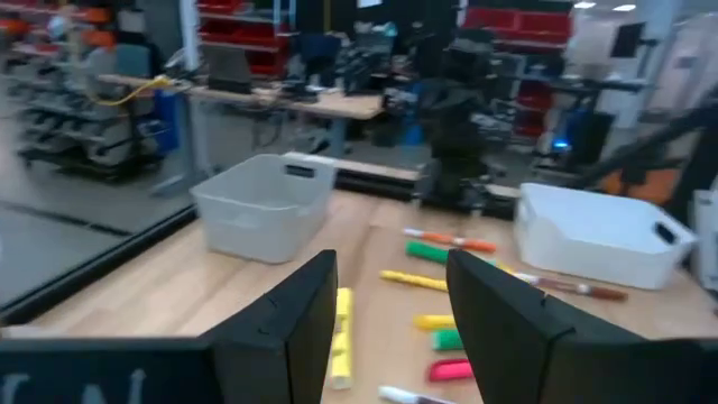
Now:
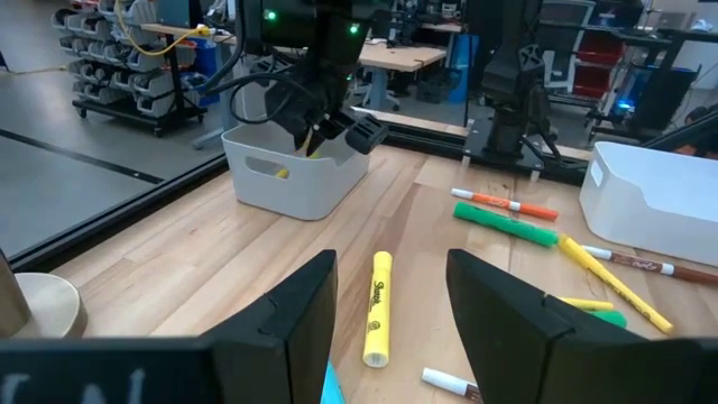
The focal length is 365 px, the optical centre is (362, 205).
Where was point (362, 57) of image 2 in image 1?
[321, 106]
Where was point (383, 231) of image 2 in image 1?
[343, 270]
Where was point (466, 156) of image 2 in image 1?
[415, 199]
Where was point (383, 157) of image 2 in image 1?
[340, 202]
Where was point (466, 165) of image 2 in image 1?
[416, 207]
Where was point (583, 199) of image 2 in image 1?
[516, 233]
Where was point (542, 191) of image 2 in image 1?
[482, 227]
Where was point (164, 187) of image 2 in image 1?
[133, 240]
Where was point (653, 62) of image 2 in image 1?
[579, 106]
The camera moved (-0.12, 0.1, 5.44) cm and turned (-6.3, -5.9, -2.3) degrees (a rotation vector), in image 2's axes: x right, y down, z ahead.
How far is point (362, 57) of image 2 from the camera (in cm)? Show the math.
Match in image 1: (321, 106)
Lens distortion: small
With the camera's turn undone = (321, 106) rotated by (6.3, 5.9, 2.3) degrees = (363, 61)
Parallax in y = 61 − 57 = 4 px, too small to triangulate
Depth by eye ≈ 189.5 cm
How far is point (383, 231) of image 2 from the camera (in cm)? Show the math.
Match in image 1: (343, 270)
Lens distortion: small
With the camera's turn undone = (343, 270) rotated by (6.3, 5.9, 2.3) degrees = (379, 229)
Parallax in x = 379 − 383 = -4 px, too small to triangulate
Depth by eye ≈ 41.8 cm
